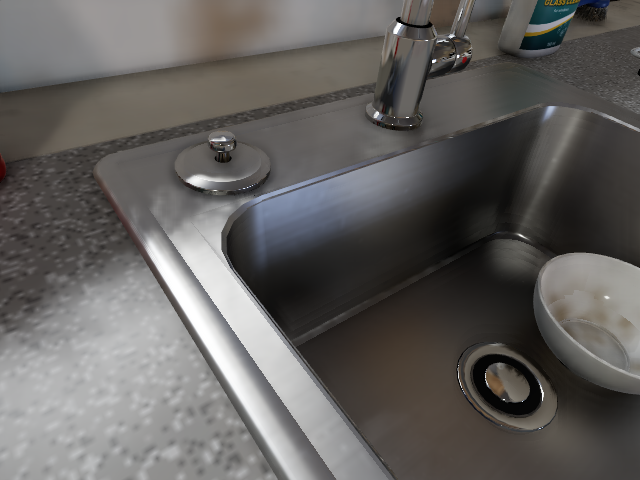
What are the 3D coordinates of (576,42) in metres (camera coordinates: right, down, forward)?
(0.383, -0.295, 0.666)

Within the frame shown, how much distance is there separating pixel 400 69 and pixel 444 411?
291 mm

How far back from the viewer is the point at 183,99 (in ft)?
1.322

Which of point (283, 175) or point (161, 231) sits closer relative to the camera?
point (161, 231)

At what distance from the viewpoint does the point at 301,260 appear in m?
0.364

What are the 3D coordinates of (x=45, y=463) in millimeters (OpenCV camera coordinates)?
(-104, 84, 169)

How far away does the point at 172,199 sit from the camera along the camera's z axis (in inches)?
11.44

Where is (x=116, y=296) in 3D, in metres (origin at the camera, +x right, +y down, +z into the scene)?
(-0.105, 0.029, 0.230)

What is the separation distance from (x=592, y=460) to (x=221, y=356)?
0.337 m

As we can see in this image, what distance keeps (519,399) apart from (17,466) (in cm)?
37.6

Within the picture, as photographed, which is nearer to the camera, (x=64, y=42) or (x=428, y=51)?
(x=428, y=51)

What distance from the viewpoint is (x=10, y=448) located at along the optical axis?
0.562ft

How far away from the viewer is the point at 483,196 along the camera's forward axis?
502 millimetres

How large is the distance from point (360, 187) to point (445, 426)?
213mm

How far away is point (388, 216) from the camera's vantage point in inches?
16.01

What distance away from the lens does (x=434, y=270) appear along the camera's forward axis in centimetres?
51.5

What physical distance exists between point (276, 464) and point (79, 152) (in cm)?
26.5

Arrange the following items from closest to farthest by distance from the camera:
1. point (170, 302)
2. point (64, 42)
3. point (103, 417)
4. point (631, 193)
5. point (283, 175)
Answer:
point (103, 417) < point (170, 302) < point (283, 175) < point (64, 42) < point (631, 193)

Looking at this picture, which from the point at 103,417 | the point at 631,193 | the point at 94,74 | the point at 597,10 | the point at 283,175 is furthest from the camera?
the point at 597,10

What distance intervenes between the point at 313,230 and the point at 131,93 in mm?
212

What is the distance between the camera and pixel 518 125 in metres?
0.463

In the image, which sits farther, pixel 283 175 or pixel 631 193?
pixel 631 193

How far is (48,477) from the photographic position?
0.165 meters
